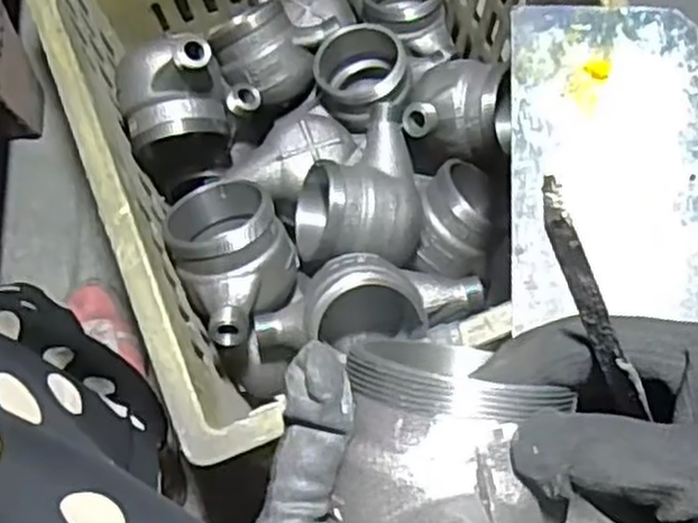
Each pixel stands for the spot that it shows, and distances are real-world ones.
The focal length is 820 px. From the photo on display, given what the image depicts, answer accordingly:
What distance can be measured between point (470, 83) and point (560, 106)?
16.6 cm

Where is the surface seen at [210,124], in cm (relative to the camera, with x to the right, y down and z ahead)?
(-11.2, -11.2, 67.3)

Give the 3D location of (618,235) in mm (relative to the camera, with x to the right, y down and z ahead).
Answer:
(163, -16, 488)

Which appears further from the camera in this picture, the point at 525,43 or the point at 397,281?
the point at 397,281

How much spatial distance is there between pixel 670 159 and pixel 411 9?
1.393 ft

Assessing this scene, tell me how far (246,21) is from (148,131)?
6.12 inches

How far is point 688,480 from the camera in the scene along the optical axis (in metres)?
0.218

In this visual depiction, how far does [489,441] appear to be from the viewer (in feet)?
0.806

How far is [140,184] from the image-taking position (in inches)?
27.22

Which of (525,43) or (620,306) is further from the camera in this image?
(525,43)

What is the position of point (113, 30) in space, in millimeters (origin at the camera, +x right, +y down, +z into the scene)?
(-248, -244, 878)

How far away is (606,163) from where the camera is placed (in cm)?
49.9

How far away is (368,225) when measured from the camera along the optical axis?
612 millimetres

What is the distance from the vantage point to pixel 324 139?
696 mm

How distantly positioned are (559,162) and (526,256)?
0.215ft

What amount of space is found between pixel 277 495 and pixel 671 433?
121 millimetres

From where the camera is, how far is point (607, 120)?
50.4 cm

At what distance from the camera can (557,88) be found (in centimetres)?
51.5

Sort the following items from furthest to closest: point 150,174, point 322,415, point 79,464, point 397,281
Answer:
point 150,174
point 397,281
point 79,464
point 322,415

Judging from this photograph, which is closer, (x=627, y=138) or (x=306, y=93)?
(x=627, y=138)

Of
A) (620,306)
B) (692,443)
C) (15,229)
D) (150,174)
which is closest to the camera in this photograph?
(692,443)

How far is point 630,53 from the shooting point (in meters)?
0.519

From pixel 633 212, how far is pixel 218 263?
0.281 meters
